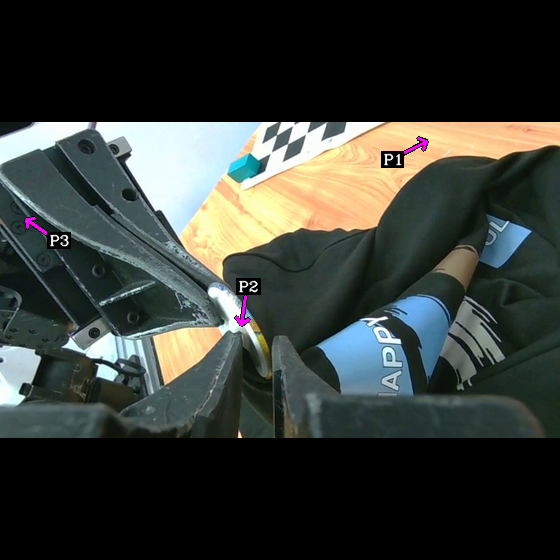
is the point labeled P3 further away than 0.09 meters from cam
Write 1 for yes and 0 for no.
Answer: 1
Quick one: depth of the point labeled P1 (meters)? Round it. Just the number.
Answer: 0.37
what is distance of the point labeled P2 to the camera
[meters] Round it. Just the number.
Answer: 0.14
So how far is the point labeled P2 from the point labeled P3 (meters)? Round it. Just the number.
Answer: 0.12
